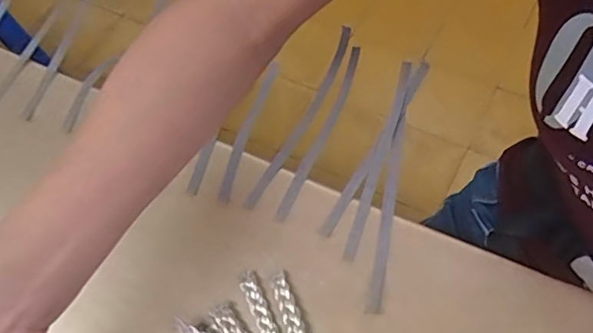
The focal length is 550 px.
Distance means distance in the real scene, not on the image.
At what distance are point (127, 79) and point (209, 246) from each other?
13.5 centimetres

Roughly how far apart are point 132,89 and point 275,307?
164 mm

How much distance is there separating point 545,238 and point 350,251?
0.150 metres

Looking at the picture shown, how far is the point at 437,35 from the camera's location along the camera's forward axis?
4.413ft

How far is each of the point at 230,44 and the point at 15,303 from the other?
180 mm

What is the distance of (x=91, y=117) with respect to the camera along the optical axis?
31.8cm

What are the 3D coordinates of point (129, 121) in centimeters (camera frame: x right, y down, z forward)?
(-9.0, -2.4, 31.5)

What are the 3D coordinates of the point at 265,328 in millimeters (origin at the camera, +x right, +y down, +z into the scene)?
(-20, 109, 362)

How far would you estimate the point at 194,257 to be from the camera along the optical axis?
39.9cm

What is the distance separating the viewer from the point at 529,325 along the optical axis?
345 millimetres

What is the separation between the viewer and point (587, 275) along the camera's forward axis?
36.9 cm

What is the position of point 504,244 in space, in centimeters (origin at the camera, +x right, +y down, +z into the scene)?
(16.5, 6.2, 41.7)

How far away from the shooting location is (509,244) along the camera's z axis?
414 millimetres

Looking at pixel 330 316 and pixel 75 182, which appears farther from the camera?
pixel 330 316

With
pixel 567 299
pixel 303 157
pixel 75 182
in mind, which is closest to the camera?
pixel 75 182

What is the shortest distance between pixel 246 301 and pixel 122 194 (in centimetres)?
11.7

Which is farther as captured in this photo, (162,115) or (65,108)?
(65,108)

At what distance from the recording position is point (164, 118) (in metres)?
0.320

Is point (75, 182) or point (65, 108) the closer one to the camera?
point (75, 182)

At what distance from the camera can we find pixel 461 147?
121.0 centimetres

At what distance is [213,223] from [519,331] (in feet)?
0.751

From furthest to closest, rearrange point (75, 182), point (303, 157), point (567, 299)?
point (303, 157)
point (567, 299)
point (75, 182)

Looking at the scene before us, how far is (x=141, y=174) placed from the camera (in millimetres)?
317
